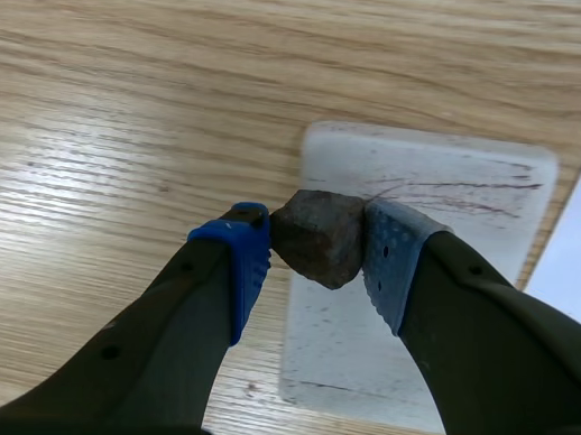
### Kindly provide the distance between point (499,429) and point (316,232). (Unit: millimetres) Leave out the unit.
64

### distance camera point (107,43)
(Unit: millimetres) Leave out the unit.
117

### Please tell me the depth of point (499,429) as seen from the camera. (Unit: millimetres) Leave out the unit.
86

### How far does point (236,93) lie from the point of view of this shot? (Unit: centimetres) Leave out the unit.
11.8

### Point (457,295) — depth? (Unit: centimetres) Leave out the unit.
9.7

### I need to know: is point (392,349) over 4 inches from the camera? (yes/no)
yes

